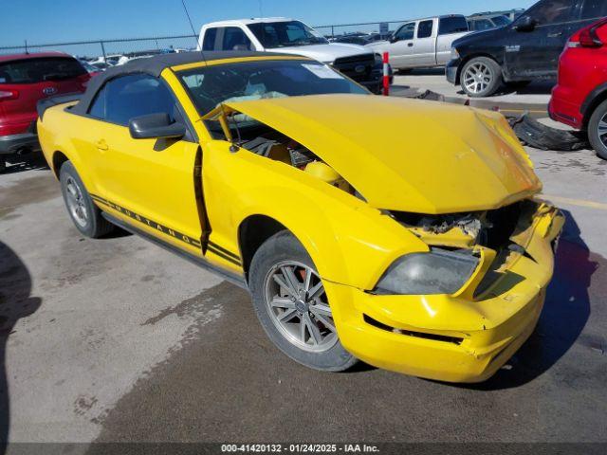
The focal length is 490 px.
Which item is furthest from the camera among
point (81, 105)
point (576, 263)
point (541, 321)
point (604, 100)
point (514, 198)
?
point (604, 100)

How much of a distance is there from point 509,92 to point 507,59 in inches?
58.0

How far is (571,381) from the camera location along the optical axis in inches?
94.8

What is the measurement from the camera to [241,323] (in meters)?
3.10

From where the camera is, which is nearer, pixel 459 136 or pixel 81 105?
pixel 459 136

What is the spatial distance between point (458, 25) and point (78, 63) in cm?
1189

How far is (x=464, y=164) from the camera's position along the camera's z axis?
7.95 feet

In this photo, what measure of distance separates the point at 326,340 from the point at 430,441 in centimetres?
67

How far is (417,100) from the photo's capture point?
10.9ft

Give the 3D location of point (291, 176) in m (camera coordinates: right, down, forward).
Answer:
(-0.06, -0.25, 2.42)

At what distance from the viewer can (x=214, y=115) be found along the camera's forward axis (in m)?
2.91

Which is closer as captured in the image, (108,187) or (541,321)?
(541,321)

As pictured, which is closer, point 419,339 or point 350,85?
point 419,339

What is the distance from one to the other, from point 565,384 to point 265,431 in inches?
58.3

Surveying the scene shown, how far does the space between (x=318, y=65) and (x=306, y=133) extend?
73.3 inches

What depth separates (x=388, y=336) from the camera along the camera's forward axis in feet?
6.68

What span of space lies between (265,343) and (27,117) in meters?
5.90

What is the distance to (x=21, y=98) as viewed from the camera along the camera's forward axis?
6902 millimetres

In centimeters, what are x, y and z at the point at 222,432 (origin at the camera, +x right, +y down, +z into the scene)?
(-37, 95, 226)

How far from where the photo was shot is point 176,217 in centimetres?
325

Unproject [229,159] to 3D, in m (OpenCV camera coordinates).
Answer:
(-0.41, -0.38, 2.74)

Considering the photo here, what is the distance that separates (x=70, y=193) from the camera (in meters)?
4.75

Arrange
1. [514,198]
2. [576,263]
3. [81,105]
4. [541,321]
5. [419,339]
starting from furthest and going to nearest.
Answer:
[81,105], [576,263], [541,321], [514,198], [419,339]
